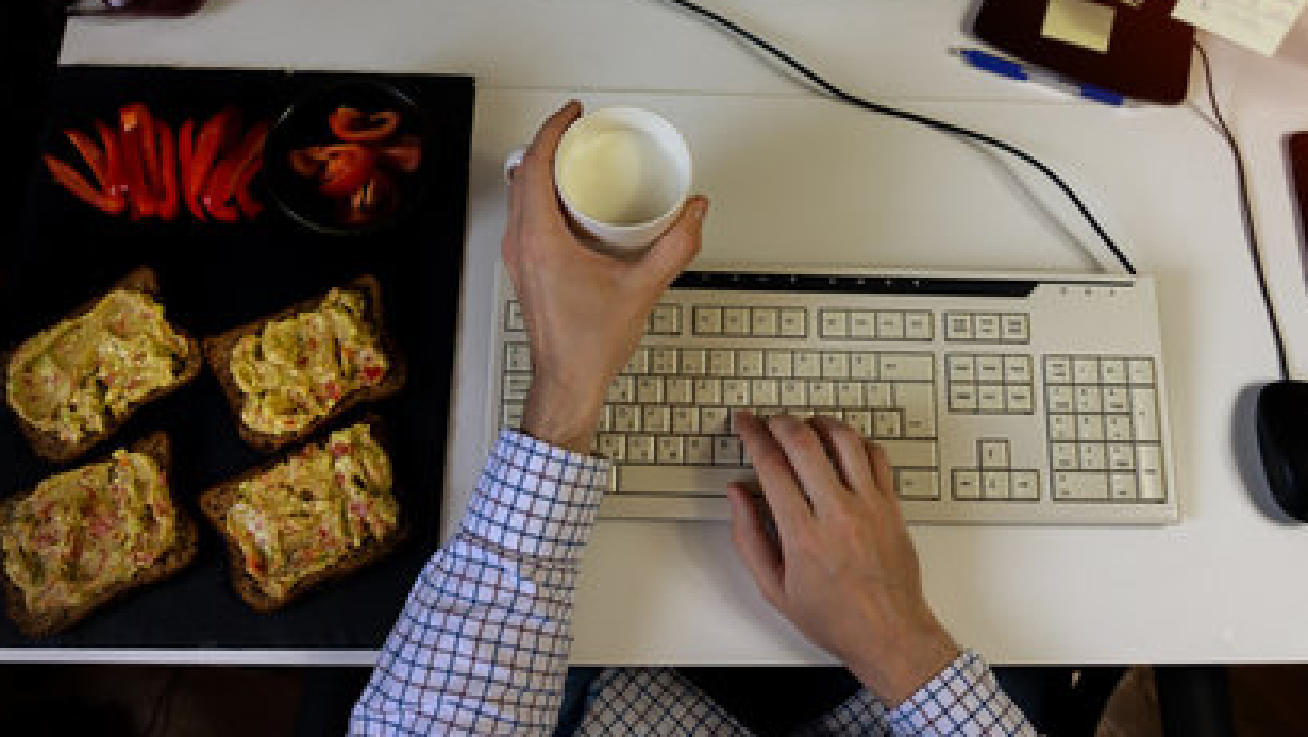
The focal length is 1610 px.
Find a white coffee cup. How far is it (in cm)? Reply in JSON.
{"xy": [620, 177], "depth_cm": 100.2}
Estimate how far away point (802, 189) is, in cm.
110.3
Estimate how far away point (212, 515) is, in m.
1.001
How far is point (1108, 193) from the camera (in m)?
1.119
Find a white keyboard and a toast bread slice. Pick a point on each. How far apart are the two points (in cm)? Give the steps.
White keyboard: pixel (898, 384), depth ≈ 103.7 cm
Toast bread slice: pixel (141, 579), depth ≈ 98.6 cm
Gap across the image ≈ 48.1 cm
Depth gap = 103.7 - 98.6 = 5.1 cm
Total distance = √(gap across the image² + depth gap²) = √(48.1² + 5.1²) = 48.4 cm
